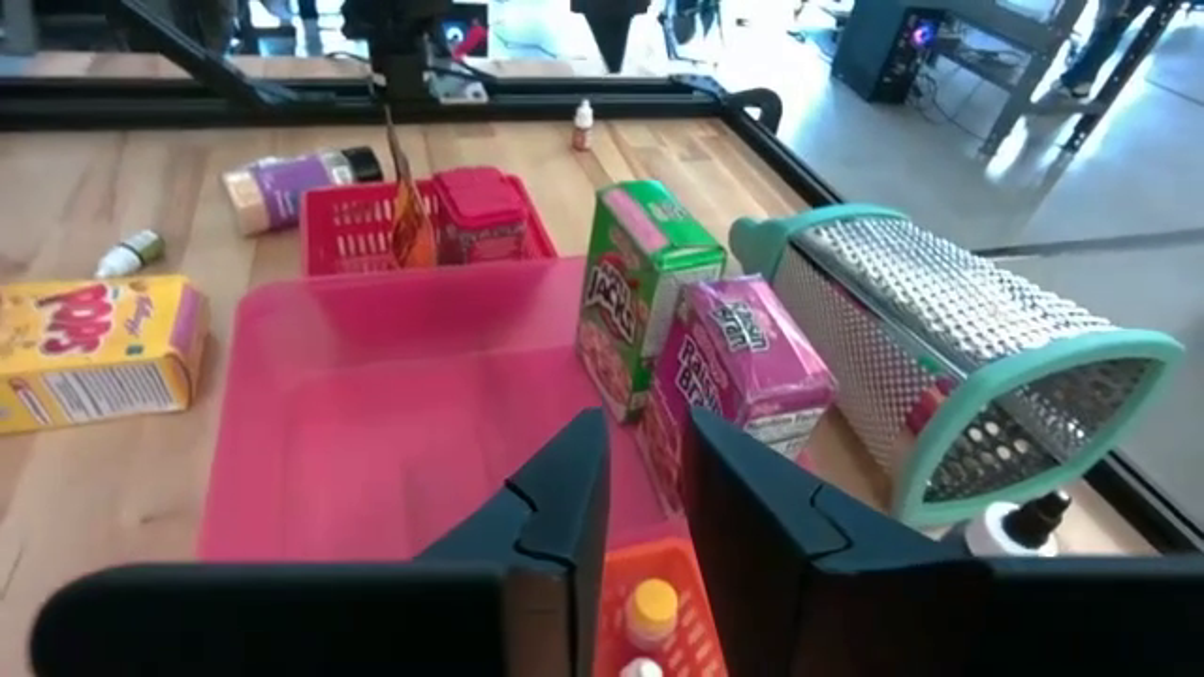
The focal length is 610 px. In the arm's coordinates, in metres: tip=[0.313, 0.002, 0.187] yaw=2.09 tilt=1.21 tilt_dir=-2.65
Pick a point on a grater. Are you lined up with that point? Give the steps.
Grater: pixel (960, 358)
Where the gripper would land if lowered vertically: below the picture
Gap right in the picture ≈ 0.167 m
Gap up in the picture ≈ 0.139 m
Picture right, in the arm's axes = (cos(yaw), sin(yaw)) = (cos(2.09), sin(2.09)) = (-0.496, 0.868)
Picture up, in the arm's axes = (-sin(yaw), cos(yaw)) = (-0.868, -0.496)
Move = gap right × picture right + gap up × picture up = 0.167 × (-0.496, 0.868) + 0.139 × (-0.868, -0.496) = (-0.203, 0.076) m
Goal = tip + move = (0.313, 0.002) + (-0.203, 0.076) = (0.110, 0.078) m
Distance to move = √((-0.203)² + 0.076²) = 0.217 m
Lined up (within 0.02 m)? 0.217 ≥ 0.02, so no
